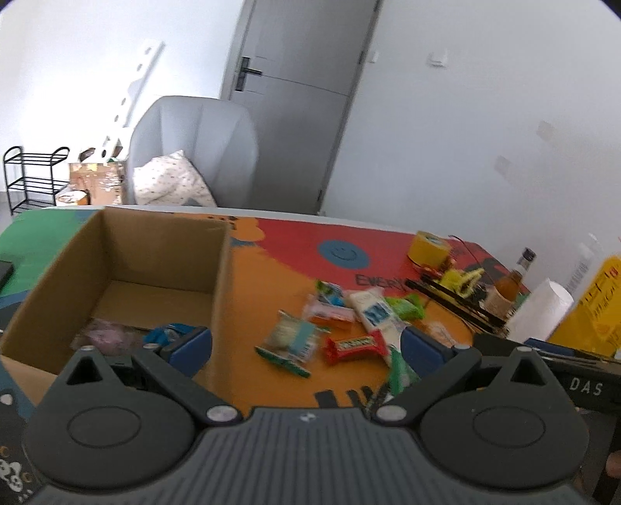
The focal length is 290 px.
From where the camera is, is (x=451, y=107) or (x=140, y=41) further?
(x=140, y=41)

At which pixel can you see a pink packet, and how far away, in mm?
(106,338), 206 mm

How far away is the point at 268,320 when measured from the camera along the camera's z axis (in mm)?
333

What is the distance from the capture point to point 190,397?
0.064 m

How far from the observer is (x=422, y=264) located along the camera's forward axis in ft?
1.761

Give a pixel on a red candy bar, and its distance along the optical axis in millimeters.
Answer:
[355,346], 306 millimeters

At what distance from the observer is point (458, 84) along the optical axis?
87.8 cm

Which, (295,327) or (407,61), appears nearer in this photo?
(295,327)

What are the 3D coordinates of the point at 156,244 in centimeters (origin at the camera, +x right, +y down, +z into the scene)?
(-16.3, -1.8, 28.3)

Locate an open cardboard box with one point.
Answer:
(116,280)

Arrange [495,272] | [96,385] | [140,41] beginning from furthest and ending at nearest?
1. [140,41]
2. [495,272]
3. [96,385]

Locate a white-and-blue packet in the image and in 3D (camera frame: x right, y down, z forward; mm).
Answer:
(374,310), at (84, 63, 355)

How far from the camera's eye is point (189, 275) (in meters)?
0.308

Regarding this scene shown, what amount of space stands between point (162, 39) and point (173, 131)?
1.041m

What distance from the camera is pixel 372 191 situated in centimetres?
151.0

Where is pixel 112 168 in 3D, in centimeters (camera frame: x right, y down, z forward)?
(-113.6, -53.8, 134.2)

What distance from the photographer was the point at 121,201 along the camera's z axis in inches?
57.47

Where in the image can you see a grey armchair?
(193, 151)

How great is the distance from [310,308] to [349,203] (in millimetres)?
1503

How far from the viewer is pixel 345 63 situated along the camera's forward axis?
1.606 meters

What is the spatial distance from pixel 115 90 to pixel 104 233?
1700mm

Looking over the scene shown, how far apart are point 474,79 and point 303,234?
0.943 m

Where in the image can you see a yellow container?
(593, 307)
